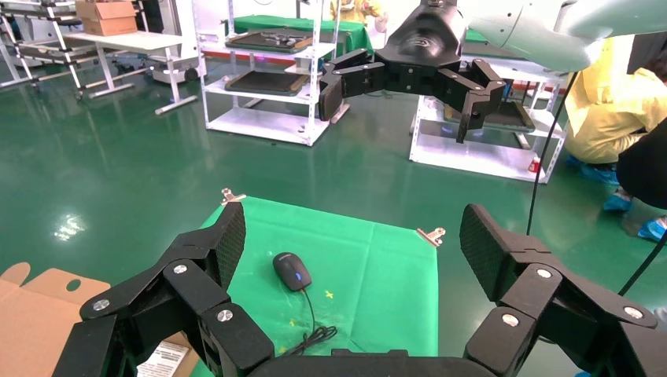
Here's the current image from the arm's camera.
**Question:** Please work out how wide the mouse at (288, 265) is. I need it in meters.
**Answer:** It's about 0.06m across.

**Question:** Say how far the mouse at (288, 265) is from the box at (107, 17). I need it in meters.
**Answer:** 3.69m or so.

